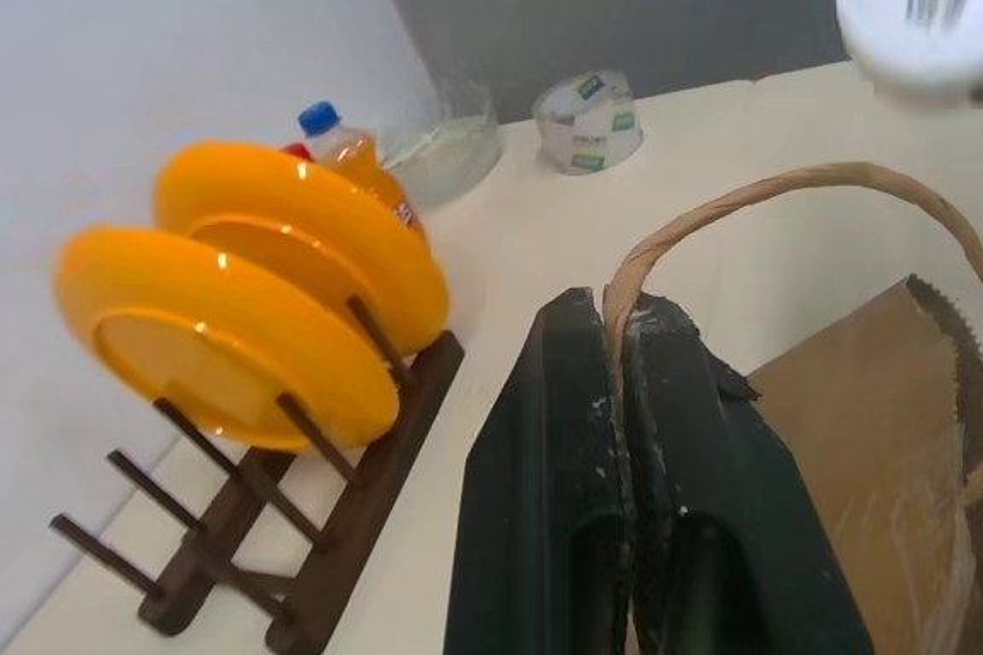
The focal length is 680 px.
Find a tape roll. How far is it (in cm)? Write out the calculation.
Position in the image: (584, 120)
Edges: (540, 136), (635, 111)
Size in pixels = sqrt((635 - 540)^2 + (136 - 111)^2) = 98 px
True size ≈ 8.7 cm
Depth = focal length * true size / size in pixels = 680 * 8.7 / 98 = 60.4 cm
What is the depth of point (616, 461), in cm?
6.2
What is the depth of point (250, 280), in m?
0.288
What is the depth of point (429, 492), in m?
0.381
